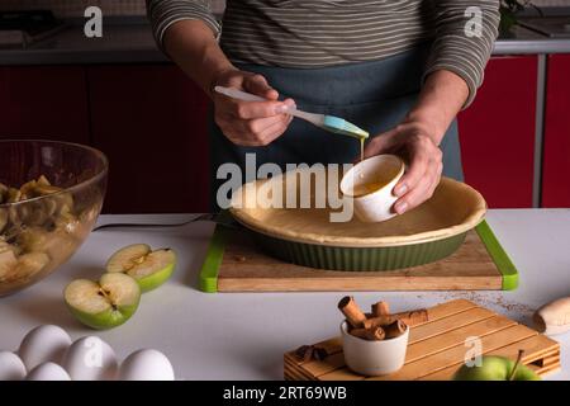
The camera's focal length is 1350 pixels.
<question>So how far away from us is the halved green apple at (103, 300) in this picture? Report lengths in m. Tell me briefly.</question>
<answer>The depth is 1.36 m.</answer>
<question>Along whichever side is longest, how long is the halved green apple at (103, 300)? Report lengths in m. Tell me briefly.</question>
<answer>Estimated 0.07 m.</answer>
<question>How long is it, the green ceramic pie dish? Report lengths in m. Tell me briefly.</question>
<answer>Around 0.27 m, longest side.</answer>
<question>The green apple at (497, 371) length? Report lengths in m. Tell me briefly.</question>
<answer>0.07 m or so.</answer>
